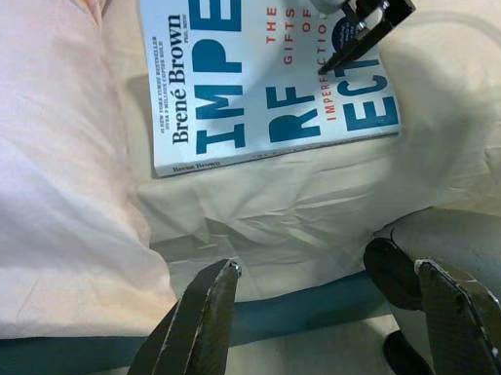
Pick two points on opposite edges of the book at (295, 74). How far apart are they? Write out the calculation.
True size ≈ 18.5 cm
Edge pixels: (150, 87), (382, 67)
Size in the image = √((382 − 150)² + (87 − 67)²) = 233 px
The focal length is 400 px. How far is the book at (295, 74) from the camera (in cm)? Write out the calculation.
Distance from the camera = focal length × true size ÷ size in the image = 400 × 18.5 ÷ 233 = 31.8 cm
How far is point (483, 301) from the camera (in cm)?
8.5
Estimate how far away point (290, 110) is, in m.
0.31
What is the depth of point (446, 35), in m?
0.36
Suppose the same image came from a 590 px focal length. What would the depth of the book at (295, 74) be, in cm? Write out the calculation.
Distance from the camera = focal length × true size ÷ size in the image = 590 × 18.5 ÷ 233 = 46.8 cm
